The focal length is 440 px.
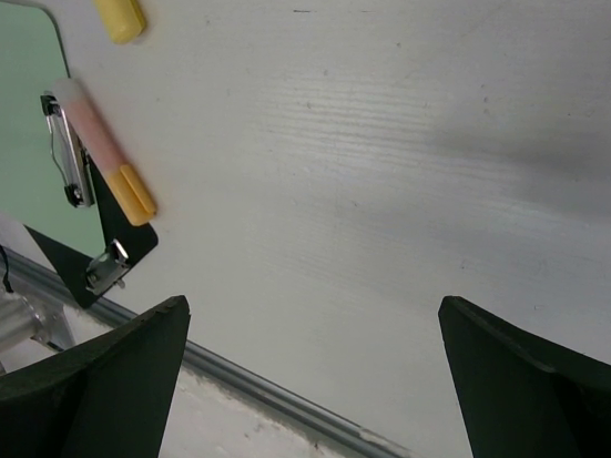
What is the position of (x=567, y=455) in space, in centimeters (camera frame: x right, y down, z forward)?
(4.5, 3.9, 7.2)

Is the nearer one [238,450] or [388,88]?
[388,88]

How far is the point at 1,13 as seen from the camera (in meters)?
0.338

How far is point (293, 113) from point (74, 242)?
0.308m

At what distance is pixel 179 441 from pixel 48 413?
49.7cm

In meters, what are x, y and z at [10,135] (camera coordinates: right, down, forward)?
(-0.275, -0.087, 0.413)

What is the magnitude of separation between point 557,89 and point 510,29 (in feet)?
0.094

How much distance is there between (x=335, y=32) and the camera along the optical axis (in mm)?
202

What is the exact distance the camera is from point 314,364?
1.029 ft

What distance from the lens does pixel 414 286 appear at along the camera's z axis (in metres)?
0.236

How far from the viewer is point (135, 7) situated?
0.852 feet

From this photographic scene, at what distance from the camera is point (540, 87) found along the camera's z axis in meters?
0.165

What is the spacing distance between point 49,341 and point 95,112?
0.406 m

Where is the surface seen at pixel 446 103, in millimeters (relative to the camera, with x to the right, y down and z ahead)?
(61, -54, 188)

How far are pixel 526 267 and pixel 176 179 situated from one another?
0.230 metres

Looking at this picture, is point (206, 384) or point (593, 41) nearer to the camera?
point (593, 41)

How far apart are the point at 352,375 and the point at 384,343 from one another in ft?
0.146

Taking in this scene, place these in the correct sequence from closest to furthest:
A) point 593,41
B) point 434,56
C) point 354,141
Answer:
point 593,41, point 434,56, point 354,141

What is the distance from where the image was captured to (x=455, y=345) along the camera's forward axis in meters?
0.131

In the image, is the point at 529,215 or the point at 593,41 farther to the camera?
the point at 529,215

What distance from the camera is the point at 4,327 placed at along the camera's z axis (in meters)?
0.546

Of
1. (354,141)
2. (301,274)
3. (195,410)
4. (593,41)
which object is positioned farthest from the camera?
(195,410)

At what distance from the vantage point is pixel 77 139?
35.5cm
